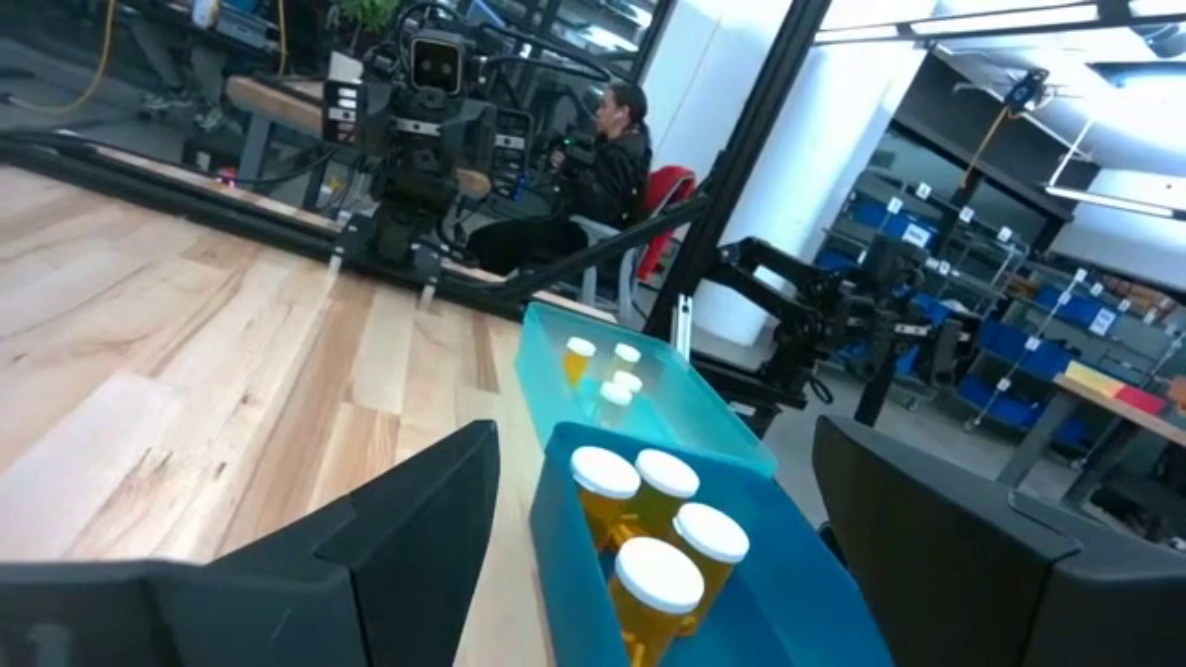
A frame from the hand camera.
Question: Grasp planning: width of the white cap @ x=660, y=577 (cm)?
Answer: 4.5 cm

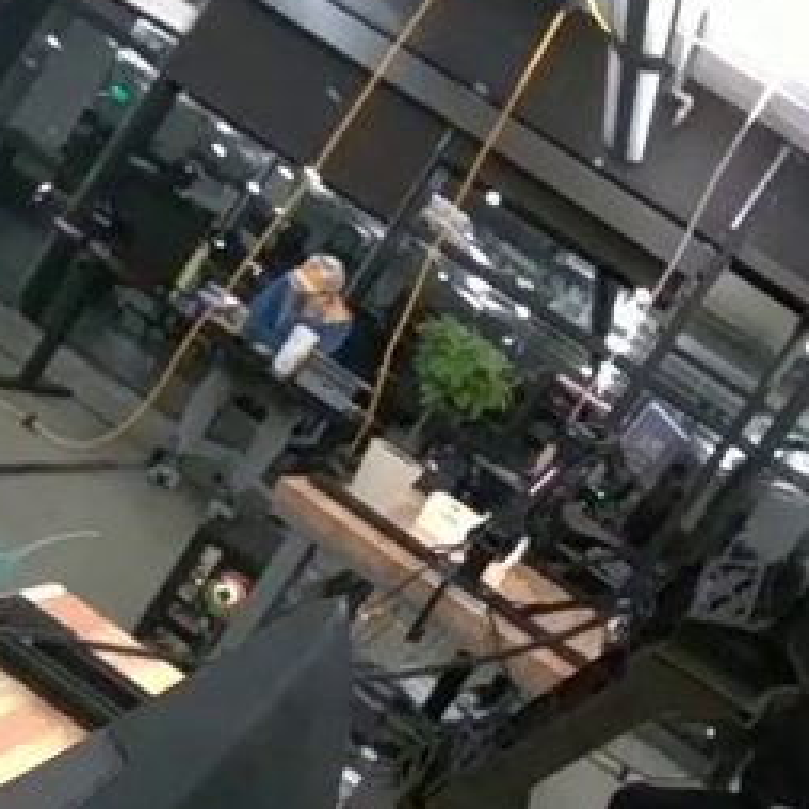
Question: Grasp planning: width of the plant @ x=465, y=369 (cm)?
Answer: 21.9 cm

